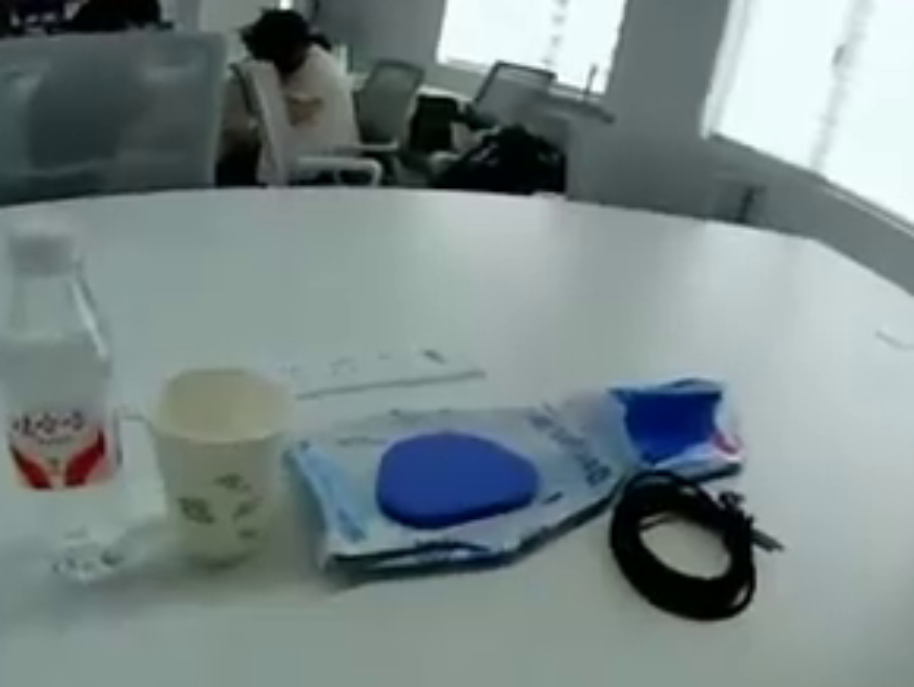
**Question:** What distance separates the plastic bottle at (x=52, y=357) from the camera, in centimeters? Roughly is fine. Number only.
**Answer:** 24

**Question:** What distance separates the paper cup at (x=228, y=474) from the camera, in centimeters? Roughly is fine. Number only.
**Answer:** 31

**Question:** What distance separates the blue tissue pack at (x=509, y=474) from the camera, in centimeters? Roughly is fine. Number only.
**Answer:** 43

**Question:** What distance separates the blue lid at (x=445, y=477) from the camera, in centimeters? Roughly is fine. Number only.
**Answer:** 41

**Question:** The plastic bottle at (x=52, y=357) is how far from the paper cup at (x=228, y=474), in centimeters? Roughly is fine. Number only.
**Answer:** 10

